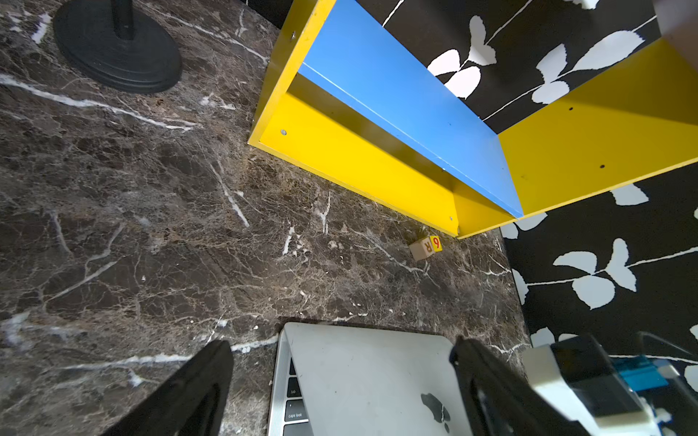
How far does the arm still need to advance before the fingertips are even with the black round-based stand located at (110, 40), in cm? 24.7 centimetres.
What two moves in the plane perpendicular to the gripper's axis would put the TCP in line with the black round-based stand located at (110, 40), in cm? Left 24.7 centimetres; up 12.4 centimetres.
